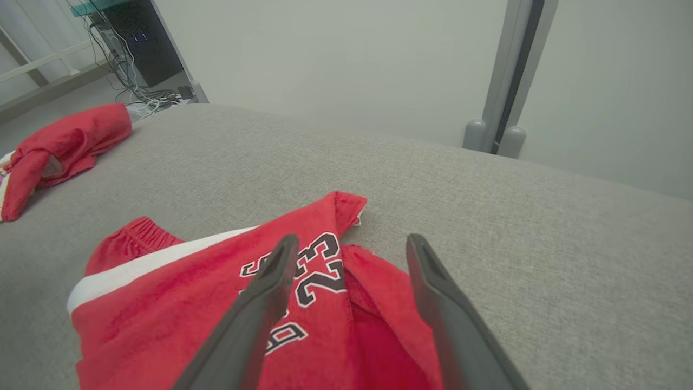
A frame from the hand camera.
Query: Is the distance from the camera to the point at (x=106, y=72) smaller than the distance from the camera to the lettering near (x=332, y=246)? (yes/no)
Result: no
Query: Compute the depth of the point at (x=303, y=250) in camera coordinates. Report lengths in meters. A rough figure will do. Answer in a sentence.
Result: Its depth is about 0.14 m.
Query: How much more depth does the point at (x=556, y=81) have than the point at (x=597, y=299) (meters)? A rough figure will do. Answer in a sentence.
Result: It's 0.28 m farther away.
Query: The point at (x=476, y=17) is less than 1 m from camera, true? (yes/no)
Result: yes
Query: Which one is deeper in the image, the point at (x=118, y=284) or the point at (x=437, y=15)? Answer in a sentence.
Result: That would be the point at (x=437, y=15).
